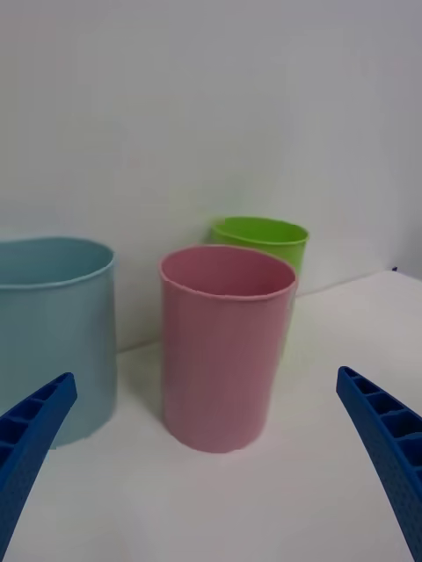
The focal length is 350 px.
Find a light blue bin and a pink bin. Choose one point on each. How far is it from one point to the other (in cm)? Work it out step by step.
Light blue bin: pixel (55, 337), depth ≈ 36.8 cm
Pink bin: pixel (227, 347), depth ≈ 36.6 cm
Offset across the image ≈ 18.3 cm
Depth offset = 36.8 − 36.6 = 0.2 cm
Total distance = √(offset across the image² + depth offset²) = √(18.3² + 0.2²) = 18.3 cm
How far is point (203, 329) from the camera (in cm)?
35.9
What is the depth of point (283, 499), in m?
0.382
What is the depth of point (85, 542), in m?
0.334
